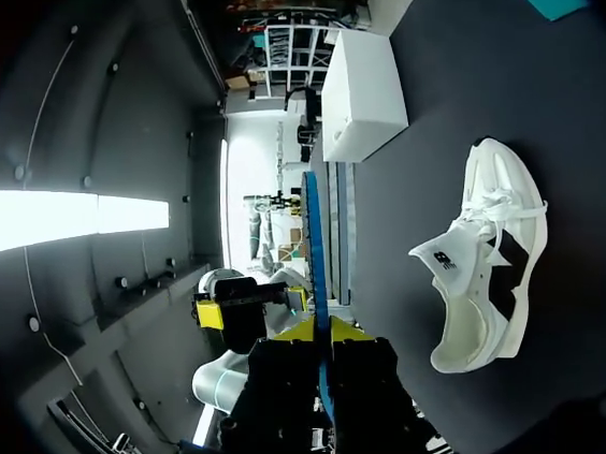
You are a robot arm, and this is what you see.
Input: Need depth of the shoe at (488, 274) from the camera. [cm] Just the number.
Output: 16.2
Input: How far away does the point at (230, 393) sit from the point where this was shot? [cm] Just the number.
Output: 40.3
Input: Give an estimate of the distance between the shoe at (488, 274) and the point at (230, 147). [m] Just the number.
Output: 5.277
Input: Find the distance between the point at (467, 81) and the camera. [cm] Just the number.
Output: 22.7
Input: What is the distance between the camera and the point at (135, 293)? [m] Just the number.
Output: 2.419
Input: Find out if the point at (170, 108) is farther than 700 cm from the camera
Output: No.
